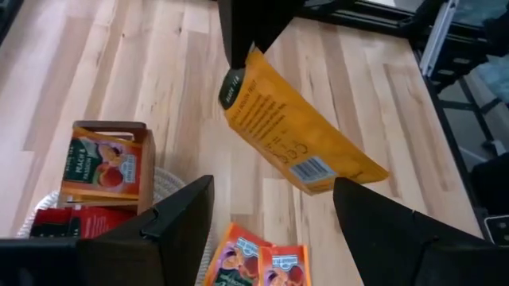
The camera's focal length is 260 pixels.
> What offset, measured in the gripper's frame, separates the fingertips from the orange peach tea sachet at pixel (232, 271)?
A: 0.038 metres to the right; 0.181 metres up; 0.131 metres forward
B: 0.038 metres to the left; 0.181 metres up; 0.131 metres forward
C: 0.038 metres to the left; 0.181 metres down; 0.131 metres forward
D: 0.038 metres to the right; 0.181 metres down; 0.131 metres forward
C
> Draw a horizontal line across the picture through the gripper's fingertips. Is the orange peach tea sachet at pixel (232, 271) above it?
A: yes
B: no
B
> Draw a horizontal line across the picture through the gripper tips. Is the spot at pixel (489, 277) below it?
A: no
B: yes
B
